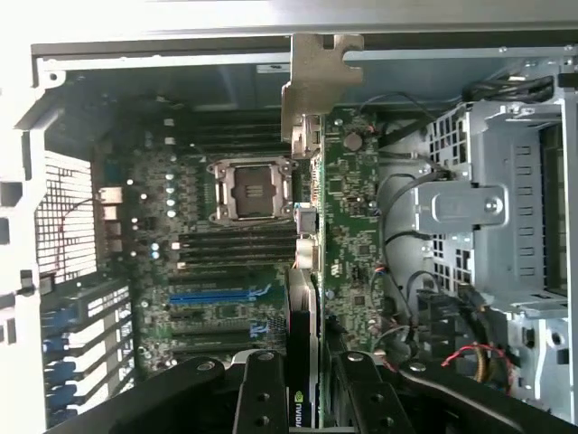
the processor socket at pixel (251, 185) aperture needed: 84mm.
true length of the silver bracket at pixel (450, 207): 84mm.
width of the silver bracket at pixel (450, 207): 47mm.
